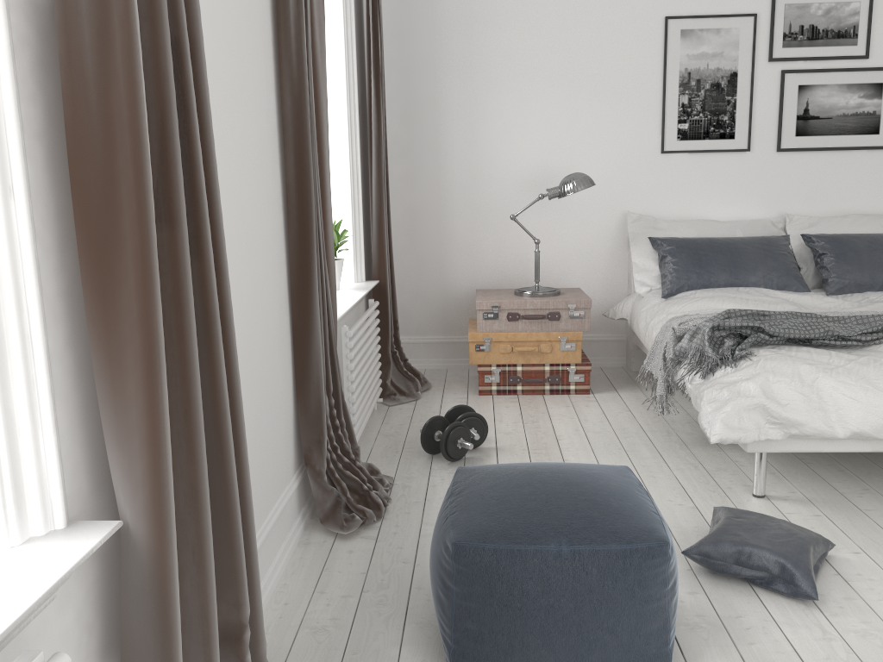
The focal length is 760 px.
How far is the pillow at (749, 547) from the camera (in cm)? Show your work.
Opposite edges: (683, 550), (817, 595)
Physical size ≈ 44.0 cm
Size in the image = √((817 − 683)² + (595 − 550)²) = 141 px
Distance from the camera = focal length × physical size / size in the image = 760 × 44.0 / 141 = 237.2 cm
